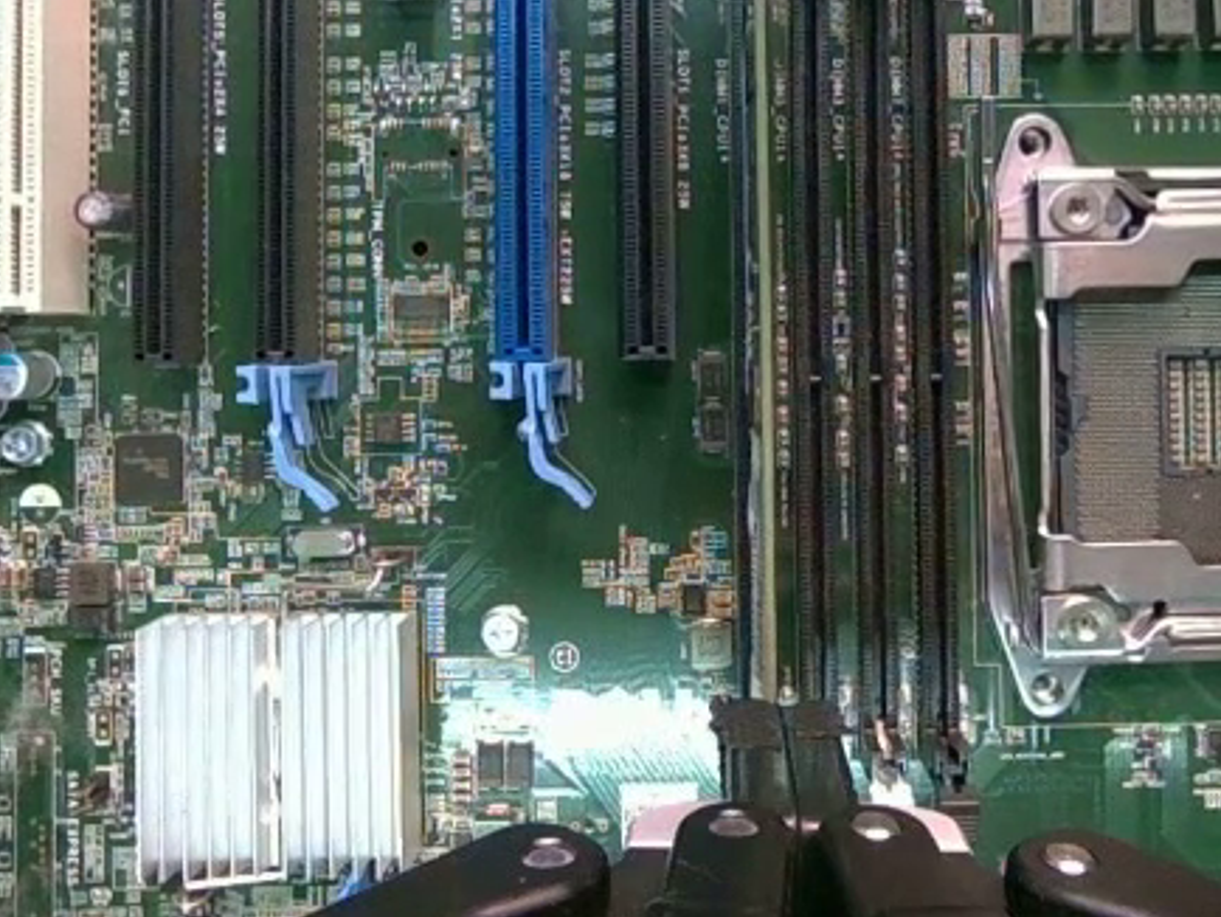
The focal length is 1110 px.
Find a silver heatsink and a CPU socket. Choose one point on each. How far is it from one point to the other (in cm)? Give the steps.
Silver heatsink: at (277, 721), depth ≈ 18.2 cm
CPU socket: at (1216, 451), depth ≈ 19.1 cm
Offset across the image ≈ 16.5 cm
Depth offset = 19.1 - 18.2 = 0.9 cm
Straight-line distance = √(offset across the image² + depth offset²) = √(16.5² + 0.9²) = 16.5 cm
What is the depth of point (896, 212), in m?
0.193
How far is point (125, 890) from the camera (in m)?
0.191
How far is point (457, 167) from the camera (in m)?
0.195
